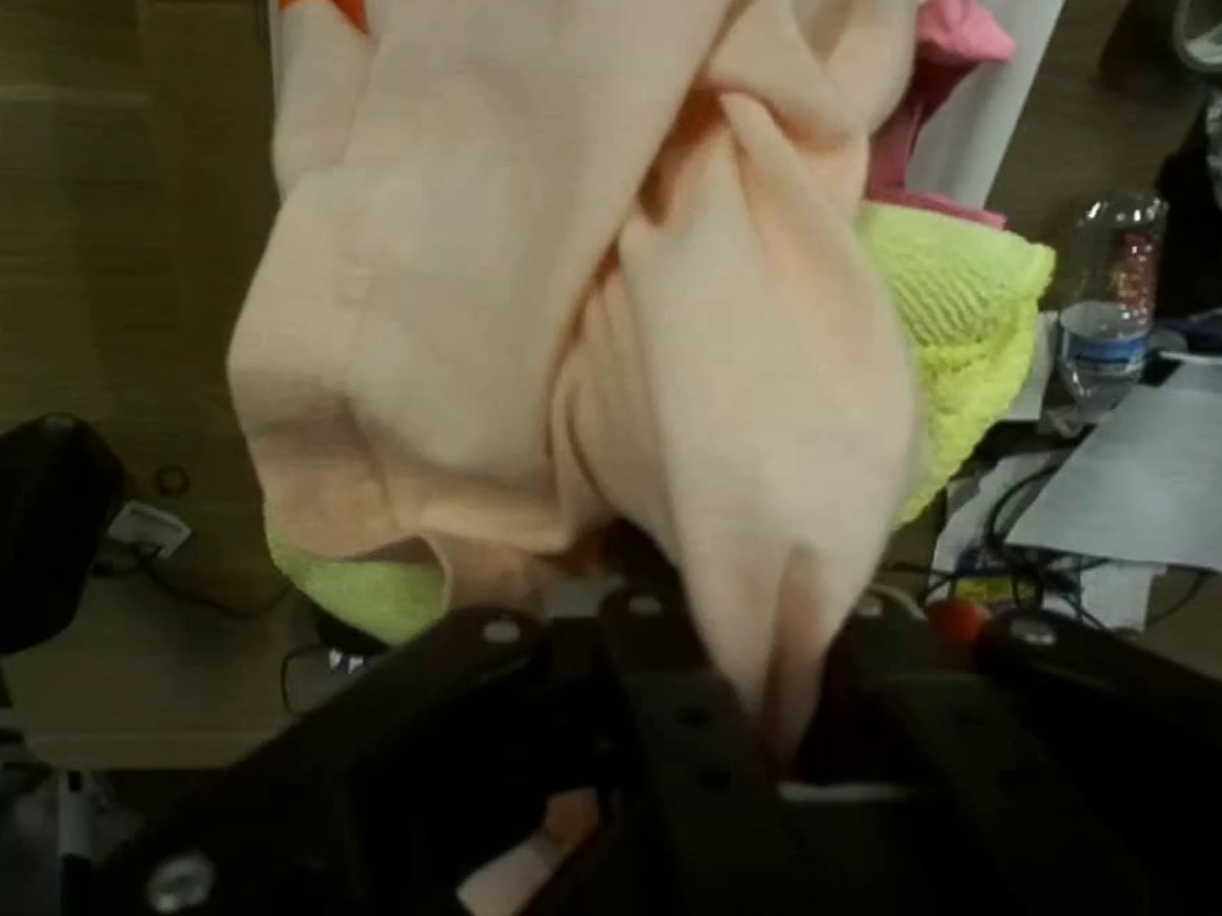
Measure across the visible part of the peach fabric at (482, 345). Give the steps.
Real size ≈ 8.9 cm
Opposite edges: (232, 345), (905, 345)
Size in pixels = 905 - 232 = 673 px
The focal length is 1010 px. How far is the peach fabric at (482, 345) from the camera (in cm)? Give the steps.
Depth = focal length · real size / size in pixels = 1010 · 8.9 / 673 = 13.4 cm
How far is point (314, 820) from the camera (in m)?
0.089
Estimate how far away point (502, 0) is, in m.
0.127
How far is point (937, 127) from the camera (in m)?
0.392
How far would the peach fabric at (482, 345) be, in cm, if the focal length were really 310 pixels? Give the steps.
Depth = focal length · real size / size in pixels = 310 · 8.9 / 673 = 4.1 cm
